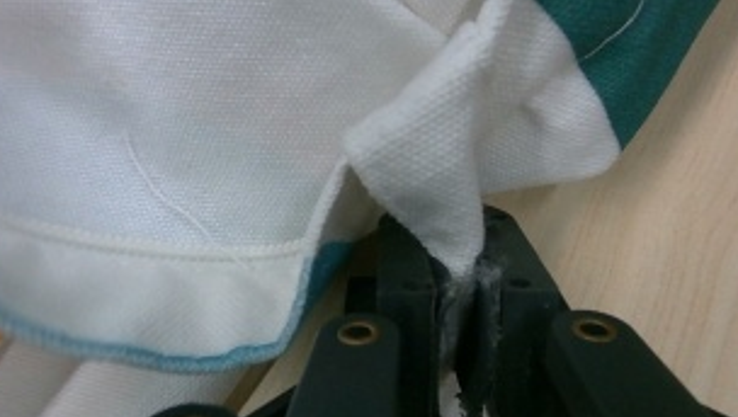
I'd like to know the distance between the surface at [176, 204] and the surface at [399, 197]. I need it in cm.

approx 4.3 centimetres

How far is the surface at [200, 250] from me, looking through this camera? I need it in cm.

Looks like 9.9 centimetres.

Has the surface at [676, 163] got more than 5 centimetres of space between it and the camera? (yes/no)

yes

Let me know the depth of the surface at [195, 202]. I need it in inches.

About 3.9 inches from the camera.

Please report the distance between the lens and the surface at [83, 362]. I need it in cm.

Roughly 10.1 centimetres.

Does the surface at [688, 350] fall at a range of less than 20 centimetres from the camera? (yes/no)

yes

